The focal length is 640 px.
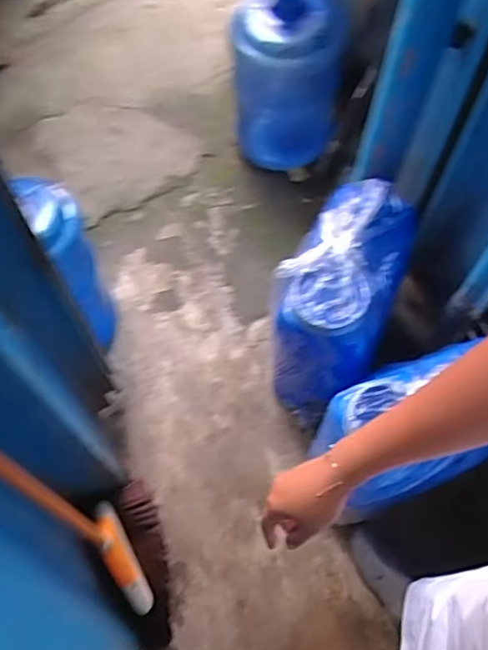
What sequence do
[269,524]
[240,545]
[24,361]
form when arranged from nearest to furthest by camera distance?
[269,524], [24,361], [240,545]

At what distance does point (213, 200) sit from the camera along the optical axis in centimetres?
164.2

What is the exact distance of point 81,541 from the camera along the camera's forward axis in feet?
3.192

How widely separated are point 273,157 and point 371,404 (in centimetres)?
88.6

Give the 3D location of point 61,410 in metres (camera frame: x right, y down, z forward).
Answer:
(-0.269, 0.126, 0.926)

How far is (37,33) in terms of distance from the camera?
1812 millimetres

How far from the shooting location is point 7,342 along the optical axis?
74.7 centimetres

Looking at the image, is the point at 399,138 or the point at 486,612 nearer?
the point at 486,612

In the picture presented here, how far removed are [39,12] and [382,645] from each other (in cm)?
181.4

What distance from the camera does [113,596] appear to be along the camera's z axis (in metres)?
1.039

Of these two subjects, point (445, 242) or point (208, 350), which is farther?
point (208, 350)

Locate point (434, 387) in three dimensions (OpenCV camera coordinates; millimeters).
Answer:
(162, 55, 558)

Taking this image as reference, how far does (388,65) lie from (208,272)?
61.5 cm

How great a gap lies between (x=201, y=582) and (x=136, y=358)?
496mm

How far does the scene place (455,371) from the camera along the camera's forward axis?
1.798 ft

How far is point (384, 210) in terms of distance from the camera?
112.6cm

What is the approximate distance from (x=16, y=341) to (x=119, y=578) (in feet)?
1.708

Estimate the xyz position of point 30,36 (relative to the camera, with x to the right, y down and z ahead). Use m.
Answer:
(-0.591, -0.792, 1.803)

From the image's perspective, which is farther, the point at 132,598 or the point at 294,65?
the point at 294,65

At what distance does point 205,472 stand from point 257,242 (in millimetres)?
559

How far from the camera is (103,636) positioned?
0.966 m

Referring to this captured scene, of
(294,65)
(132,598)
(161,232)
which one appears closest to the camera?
(132,598)

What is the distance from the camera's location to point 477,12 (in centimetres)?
98.1
